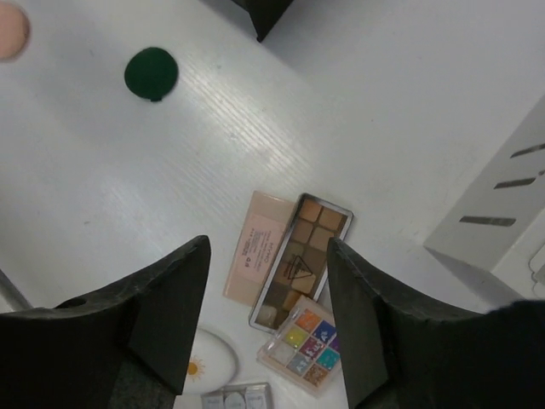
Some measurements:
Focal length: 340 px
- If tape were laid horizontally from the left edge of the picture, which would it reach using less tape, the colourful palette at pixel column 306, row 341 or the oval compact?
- the oval compact
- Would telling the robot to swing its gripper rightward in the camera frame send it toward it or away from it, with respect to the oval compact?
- away from it
